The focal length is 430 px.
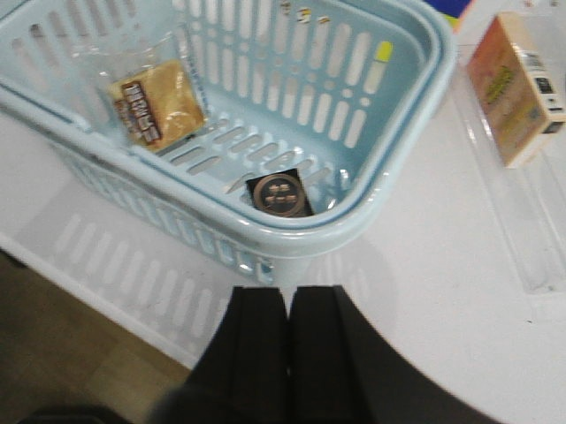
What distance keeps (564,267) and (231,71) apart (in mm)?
388

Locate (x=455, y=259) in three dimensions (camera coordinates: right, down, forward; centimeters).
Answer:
(17.2, 5.6, 42.9)

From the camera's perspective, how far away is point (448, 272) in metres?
0.422

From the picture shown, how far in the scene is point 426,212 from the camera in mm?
454

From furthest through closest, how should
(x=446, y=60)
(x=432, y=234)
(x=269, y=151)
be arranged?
(x=269, y=151) → (x=432, y=234) → (x=446, y=60)

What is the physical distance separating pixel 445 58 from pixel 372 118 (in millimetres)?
108

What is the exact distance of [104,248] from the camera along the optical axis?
1.366ft

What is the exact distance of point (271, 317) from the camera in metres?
0.099

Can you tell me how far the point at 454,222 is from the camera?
0.450 metres

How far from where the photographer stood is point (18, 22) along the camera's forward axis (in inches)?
12.75

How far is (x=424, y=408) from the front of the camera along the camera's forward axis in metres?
0.066

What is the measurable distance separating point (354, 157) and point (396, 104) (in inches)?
3.90

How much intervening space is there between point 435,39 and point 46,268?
0.382 m

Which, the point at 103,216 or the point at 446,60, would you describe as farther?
the point at 103,216

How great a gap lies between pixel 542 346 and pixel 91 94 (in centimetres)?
47.7

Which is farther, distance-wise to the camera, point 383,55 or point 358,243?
point 358,243

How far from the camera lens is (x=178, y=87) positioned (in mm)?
426

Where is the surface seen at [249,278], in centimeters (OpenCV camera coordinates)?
(-2.8, 7.1, 40.2)

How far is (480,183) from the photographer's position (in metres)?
0.475

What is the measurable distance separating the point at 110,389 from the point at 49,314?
26.0 cm

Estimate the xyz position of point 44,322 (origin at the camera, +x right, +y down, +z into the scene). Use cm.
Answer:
(-60.2, 31.0, 112.3)

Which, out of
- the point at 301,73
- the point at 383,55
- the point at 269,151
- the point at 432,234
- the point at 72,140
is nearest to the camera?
the point at 72,140

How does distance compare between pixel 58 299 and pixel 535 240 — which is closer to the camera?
pixel 535 240
